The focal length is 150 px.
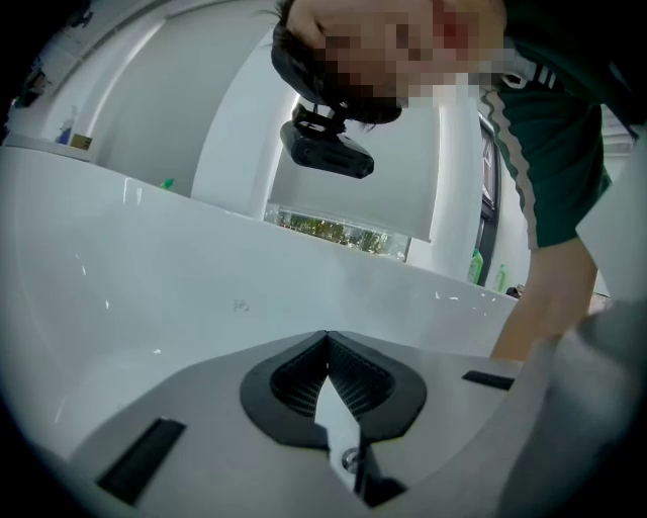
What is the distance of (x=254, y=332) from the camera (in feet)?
1.01

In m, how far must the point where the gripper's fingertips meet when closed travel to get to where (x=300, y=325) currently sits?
0.23

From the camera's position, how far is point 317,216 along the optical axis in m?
0.55

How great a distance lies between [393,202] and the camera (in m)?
0.58

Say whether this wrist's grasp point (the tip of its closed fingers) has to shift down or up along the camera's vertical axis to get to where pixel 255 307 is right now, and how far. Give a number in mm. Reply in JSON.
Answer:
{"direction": "down", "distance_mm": 49}

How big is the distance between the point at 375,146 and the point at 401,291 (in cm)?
59.0

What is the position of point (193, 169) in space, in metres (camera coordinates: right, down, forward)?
(-0.385, -0.264, 0.325)

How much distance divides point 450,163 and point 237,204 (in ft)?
3.00

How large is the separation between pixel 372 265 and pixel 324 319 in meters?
0.15

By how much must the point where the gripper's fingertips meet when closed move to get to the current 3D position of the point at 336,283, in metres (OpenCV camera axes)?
(0.013, -0.004, 0.200)

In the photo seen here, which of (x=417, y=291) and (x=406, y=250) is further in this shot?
(x=406, y=250)

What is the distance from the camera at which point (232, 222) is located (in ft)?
0.97

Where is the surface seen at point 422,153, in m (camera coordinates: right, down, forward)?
(0.457, -0.506, 0.569)

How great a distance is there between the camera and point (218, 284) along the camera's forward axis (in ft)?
0.99

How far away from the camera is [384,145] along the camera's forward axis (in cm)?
54.0

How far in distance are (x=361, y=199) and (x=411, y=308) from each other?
42.8 centimetres

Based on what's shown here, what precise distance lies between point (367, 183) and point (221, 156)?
50.7 cm

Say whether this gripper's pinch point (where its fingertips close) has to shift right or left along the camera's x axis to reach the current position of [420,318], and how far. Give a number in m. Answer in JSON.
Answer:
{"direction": "right", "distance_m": 0.210}

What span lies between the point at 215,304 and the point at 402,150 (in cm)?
87.8

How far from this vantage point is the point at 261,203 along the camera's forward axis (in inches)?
18.51

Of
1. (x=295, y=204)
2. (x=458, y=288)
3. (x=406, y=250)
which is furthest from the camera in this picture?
(x=406, y=250)

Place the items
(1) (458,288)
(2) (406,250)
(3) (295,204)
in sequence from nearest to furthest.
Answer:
(1) (458,288), (3) (295,204), (2) (406,250)

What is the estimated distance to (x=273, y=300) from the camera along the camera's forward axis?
1.003 ft

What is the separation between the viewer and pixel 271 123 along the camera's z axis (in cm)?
34.2

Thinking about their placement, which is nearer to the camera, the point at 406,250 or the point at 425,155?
the point at 425,155

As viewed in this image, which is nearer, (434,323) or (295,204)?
(434,323)

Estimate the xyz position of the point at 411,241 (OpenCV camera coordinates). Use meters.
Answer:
(0.485, -0.104, 0.792)
